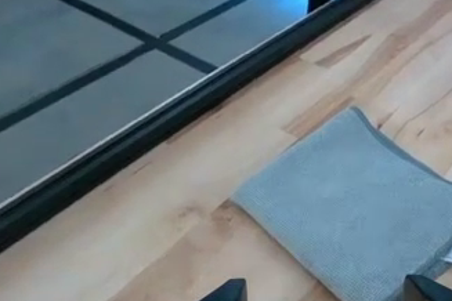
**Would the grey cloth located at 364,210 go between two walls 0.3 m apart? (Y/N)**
Y.

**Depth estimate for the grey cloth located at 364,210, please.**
Somewhere near 14.0 in.

